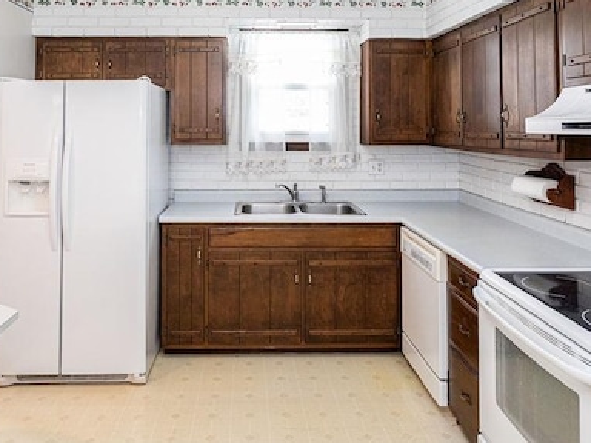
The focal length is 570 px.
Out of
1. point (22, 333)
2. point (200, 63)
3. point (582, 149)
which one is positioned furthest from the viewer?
point (200, 63)

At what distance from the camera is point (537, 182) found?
117 inches

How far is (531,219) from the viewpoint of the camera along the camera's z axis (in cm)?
328

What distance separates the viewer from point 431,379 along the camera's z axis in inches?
120

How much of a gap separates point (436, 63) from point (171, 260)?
7.55 ft

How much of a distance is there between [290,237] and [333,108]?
3.87ft

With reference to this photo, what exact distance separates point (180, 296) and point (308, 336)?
0.90m

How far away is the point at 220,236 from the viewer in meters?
3.77

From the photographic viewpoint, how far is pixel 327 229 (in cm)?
378

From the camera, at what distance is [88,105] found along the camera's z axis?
3368mm

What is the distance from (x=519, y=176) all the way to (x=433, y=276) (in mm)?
884

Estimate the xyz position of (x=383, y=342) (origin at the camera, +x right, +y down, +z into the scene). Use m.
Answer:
(0.60, 0.82, 3.83)

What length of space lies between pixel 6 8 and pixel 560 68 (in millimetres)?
3254

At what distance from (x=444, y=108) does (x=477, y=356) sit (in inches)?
78.7

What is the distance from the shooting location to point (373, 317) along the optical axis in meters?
3.82

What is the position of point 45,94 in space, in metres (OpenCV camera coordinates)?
(-1.45, -0.73, 3.36)

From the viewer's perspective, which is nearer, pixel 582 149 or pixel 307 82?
pixel 582 149

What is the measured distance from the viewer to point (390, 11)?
168 inches

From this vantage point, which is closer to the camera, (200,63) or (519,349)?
(519,349)

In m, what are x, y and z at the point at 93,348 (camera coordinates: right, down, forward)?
(-1.21, 0.76, 3.39)

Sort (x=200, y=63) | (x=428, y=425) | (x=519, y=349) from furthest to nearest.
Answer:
(x=200, y=63)
(x=428, y=425)
(x=519, y=349)

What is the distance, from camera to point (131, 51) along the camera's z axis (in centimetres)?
414
